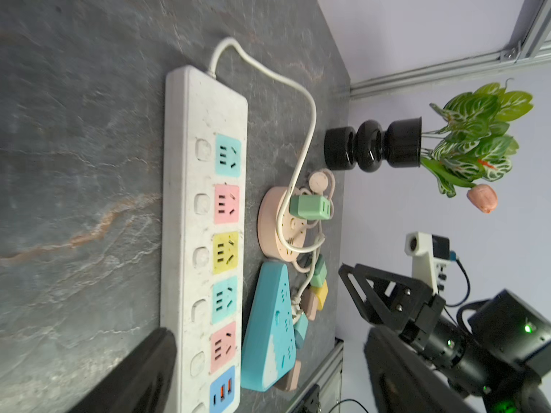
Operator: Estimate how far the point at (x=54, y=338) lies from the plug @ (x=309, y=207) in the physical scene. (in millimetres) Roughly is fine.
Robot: 262
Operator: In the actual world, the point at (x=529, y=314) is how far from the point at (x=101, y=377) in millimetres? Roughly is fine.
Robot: 392
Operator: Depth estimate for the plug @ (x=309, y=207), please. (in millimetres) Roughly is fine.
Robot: 322
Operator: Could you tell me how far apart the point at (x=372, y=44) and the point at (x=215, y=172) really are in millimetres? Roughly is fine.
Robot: 597
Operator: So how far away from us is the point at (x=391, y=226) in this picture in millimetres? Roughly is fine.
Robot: 687
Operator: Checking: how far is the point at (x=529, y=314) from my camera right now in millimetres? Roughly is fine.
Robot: 262
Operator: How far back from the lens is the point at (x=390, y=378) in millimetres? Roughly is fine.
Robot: 76
